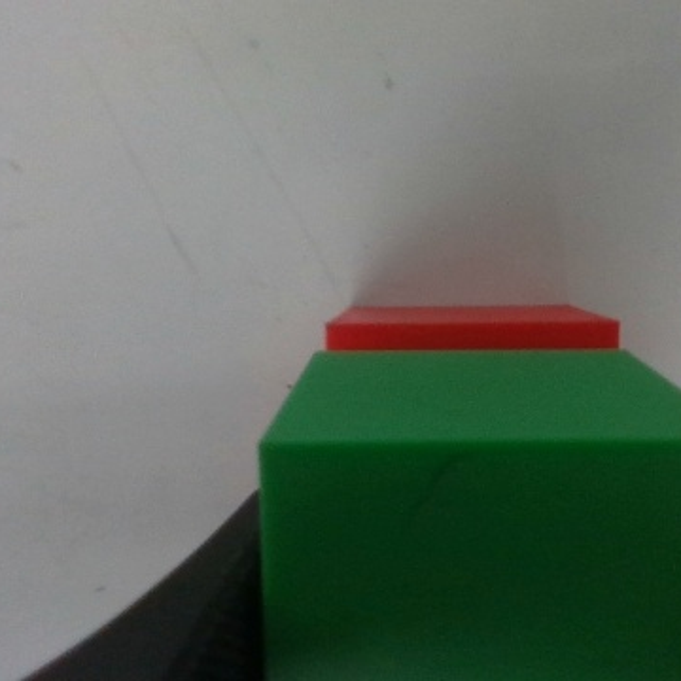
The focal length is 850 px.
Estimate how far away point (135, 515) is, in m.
0.196
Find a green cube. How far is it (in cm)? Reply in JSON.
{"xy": [504, 521], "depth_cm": 9.7}
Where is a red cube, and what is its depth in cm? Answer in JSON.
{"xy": [471, 330], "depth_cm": 17.7}
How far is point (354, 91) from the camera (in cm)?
18.5
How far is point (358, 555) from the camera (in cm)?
9.7
